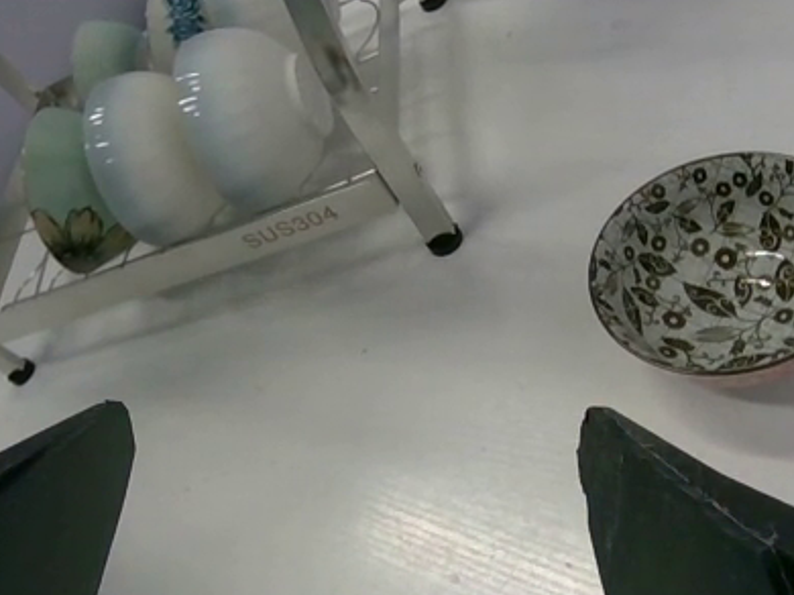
Q1. How far should the end effector advance along its axis to be level with the leaf-patterned bowl at 735,261?
a: 19.3 cm
b: 41.7 cm
A1. a: 19.3 cm

Q2. How far to the side of the end effector does the white bowl at 151,184 lie?
a: right: 14.1 cm
b: left: 14.1 cm
A2. b: left: 14.1 cm

Q3. With 40 cm more along my pointing direction, would I still be short of the white bowl at 151,184?
a: Yes
b: No
A3. b: No

Q4. To get my fingers lined up with the leaf-patterned bowl at 735,261, which way and how far do I move sideways?
a: left: 17.8 cm
b: right: 17.8 cm
A4. b: right: 17.8 cm

